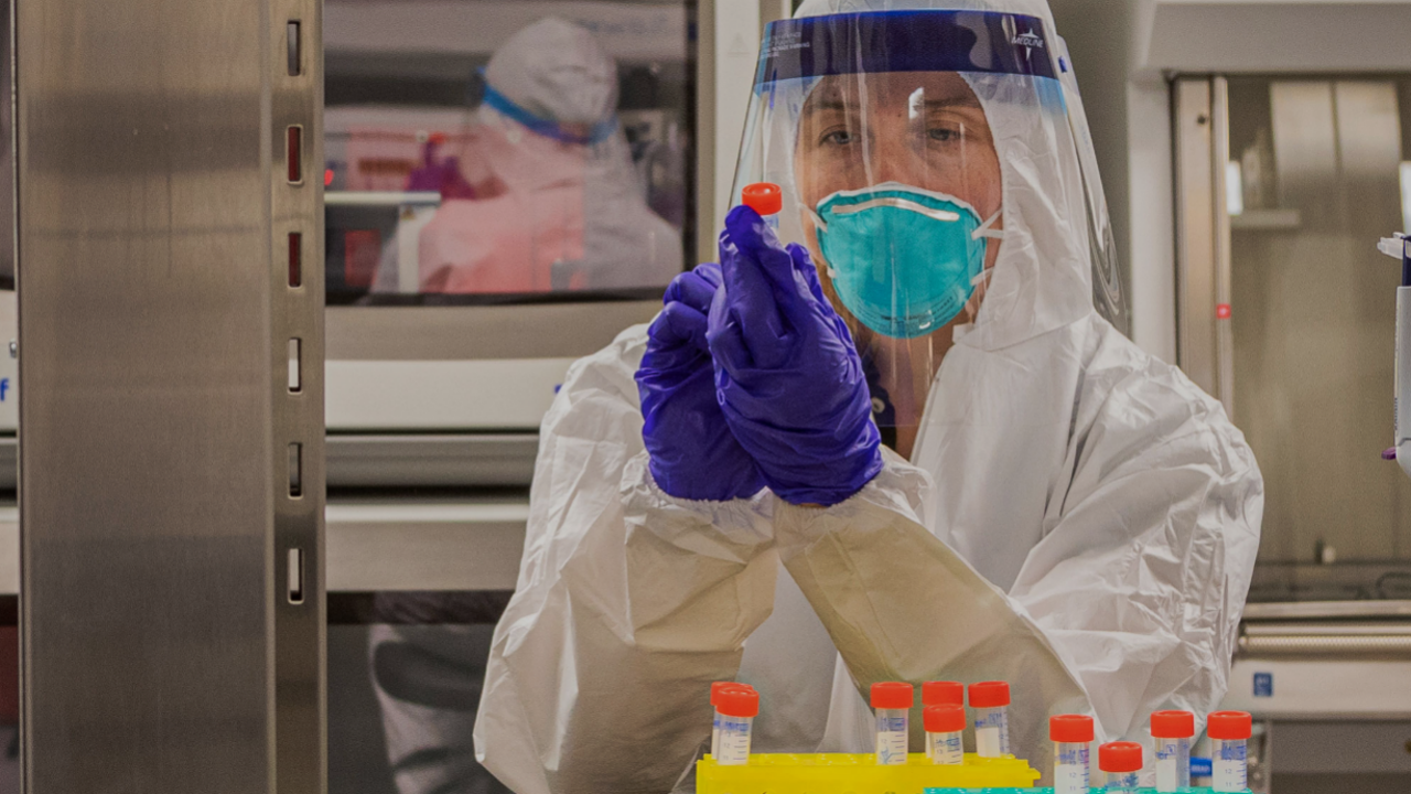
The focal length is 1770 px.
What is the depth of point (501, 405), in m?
1.673
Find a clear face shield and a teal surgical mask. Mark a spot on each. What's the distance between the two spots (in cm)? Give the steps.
Clear face shield: at (912, 171), depth ≈ 125.0 cm
Teal surgical mask: at (902, 255), depth ≈ 124.4 cm
Gap in the image plane ≈ 6.0 cm
Depth gap = 125.0 - 124.4 = 0.6 cm
Distance = √(gap in the image plane² + depth gap²) = √(6.0² + 0.6²) = 6.0 cm
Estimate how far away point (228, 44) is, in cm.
85.2
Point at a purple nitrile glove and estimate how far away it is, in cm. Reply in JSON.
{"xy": [789, 371], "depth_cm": 102.5}
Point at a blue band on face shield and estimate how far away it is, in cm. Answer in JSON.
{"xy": [905, 44], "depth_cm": 124.8}
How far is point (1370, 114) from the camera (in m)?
1.843
